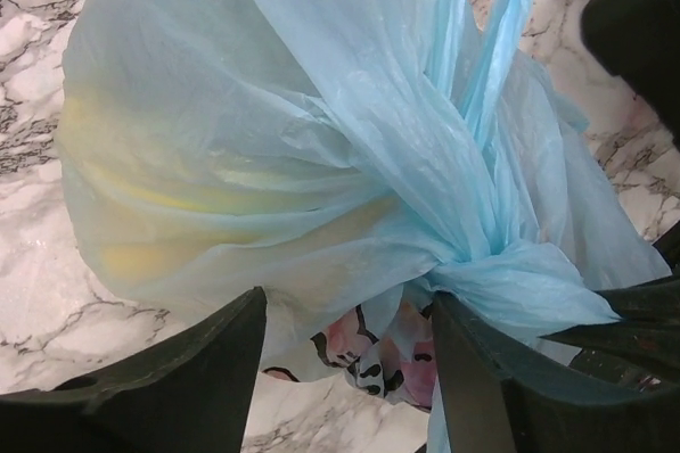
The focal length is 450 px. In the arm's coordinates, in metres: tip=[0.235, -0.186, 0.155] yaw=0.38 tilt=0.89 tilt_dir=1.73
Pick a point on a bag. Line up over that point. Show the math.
Bag: pixel (314, 136)
Spot straight below the gripper: (348, 302)
Error right in the picture ≈ -0.014 m
Error up in the picture ≈ 0.052 m
Picture right, in the arm's axes = (cos(yaw), sin(yaw)) = (cos(0.38), sin(0.38)) = (0.929, 0.371)
Picture up, in the arm's axes = (-sin(yaw), cos(yaw)) = (-0.371, 0.929)
Move = error right × picture right + error up × picture up = -0.014 × (0.929, 0.371) + 0.052 × (-0.371, 0.929) = (-0.032, 0.043) m
Goal = tip + move = (0.235, -0.186) + (-0.032, 0.043) = (0.203, -0.143) m
Distance to move = √((-0.032)² + 0.043²) = 0.054 m
Lined up already (within 0.02 m)? 0.054 ≥ 0.02, so no
